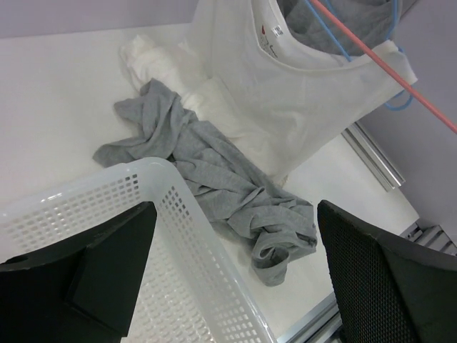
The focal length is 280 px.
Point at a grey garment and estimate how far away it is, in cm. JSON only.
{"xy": [237, 196], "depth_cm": 46.7}
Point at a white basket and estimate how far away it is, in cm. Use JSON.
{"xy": [194, 299], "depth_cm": 42.0}
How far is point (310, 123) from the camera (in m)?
0.403
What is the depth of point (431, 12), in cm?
52.8
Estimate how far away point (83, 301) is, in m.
0.081
